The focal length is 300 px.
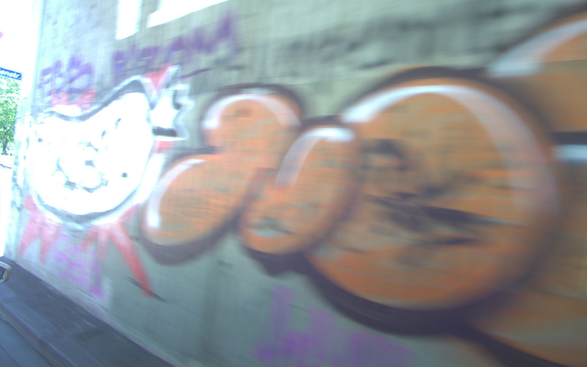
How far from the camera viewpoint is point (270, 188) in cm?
188

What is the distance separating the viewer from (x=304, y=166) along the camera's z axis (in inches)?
70.5

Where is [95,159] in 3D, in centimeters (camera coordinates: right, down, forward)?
(-200, -31, 302)

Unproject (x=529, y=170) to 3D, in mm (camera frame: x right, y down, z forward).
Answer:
(916, -78, 1177)

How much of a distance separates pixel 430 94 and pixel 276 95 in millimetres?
929

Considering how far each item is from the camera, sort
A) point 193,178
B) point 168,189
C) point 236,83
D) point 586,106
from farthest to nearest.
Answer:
point 168,189 → point 193,178 → point 236,83 → point 586,106

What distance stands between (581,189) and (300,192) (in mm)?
1181

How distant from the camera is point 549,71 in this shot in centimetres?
109

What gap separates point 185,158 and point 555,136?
2.15 meters

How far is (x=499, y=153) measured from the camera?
1.18 meters

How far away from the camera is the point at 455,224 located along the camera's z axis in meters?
1.36

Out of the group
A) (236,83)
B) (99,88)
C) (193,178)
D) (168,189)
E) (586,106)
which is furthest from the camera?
(99,88)

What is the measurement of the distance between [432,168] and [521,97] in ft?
1.29

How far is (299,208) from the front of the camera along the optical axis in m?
1.78

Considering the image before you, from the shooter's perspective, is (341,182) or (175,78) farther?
(175,78)

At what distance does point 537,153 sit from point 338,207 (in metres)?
0.83

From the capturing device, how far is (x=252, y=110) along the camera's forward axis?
198 centimetres

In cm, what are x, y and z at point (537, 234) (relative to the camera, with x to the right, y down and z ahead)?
(98, 17, 122)

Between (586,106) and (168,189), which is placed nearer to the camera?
(586,106)

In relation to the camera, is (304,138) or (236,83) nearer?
(304,138)

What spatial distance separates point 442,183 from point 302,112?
0.78 m

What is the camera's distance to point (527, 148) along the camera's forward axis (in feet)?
3.77

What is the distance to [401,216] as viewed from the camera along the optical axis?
1386 millimetres
